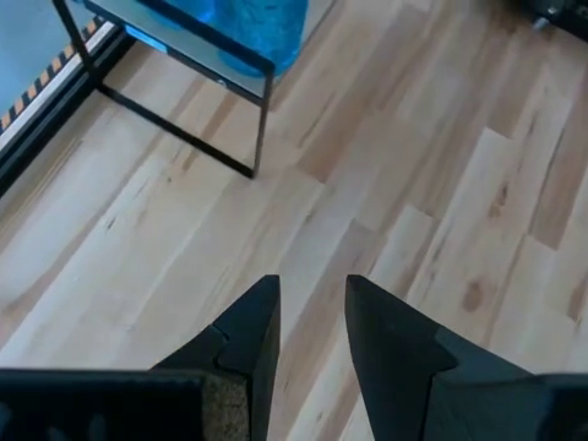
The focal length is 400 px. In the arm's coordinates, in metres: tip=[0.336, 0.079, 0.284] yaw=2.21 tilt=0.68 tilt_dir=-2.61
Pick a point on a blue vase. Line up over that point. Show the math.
Blue vase: at (261, 23)
Where the gripper would land: (265, 340)
Offset right in the image ≈ -0.016 m
Offset up in the image ≈ 0.179 m
Image right, in the arm's axes = (cos(yaw), sin(yaw)) = (cos(2.21), sin(2.21)) = (-0.597, 0.803)
Image up, in the arm's axes = (-sin(yaw), cos(yaw)) = (-0.803, -0.597)
Move = offset right × image right + offset up × image up = -0.016 × (-0.597, 0.803) + 0.179 × (-0.803, -0.597) = (-0.134, -0.120) m
Target = tip + move = (0.336, 0.079) + (-0.134, -0.120) = (0.202, -0.041) m
Length of the move = √((-0.134)² + (-0.120)²) = 0.180 m
Lined up before moving (within 0.02 m)? 0.180 ≥ 0.02, so no
